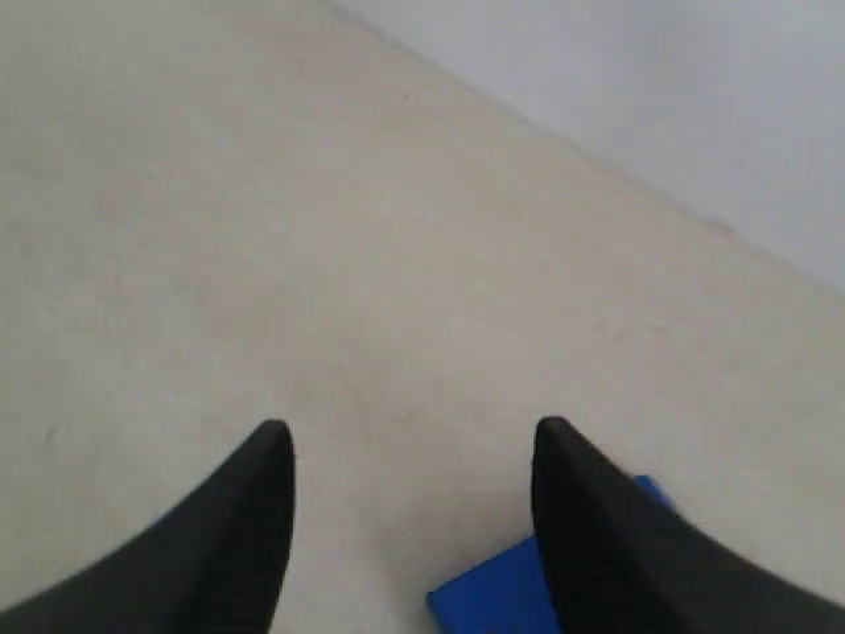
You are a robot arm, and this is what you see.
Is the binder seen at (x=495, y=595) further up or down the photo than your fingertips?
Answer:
Down
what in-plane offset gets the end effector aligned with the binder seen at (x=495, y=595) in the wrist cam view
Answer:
Right: 4.2 cm; down: 19.8 cm
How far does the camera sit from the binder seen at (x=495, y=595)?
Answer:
34.3 cm
